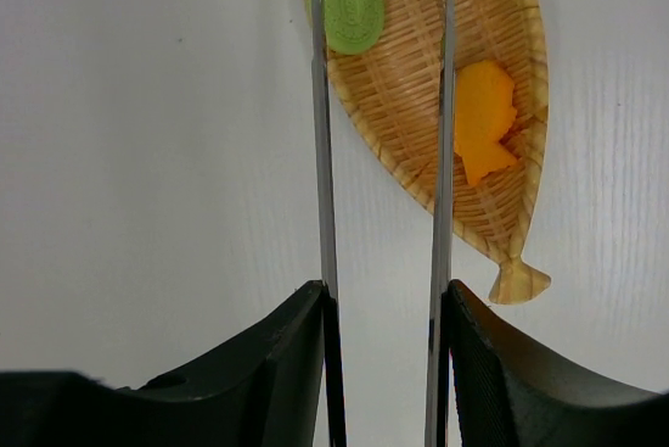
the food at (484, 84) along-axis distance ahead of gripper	5.2 inches
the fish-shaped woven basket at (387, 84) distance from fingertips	5.8 inches
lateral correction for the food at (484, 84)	Right 2.0 inches
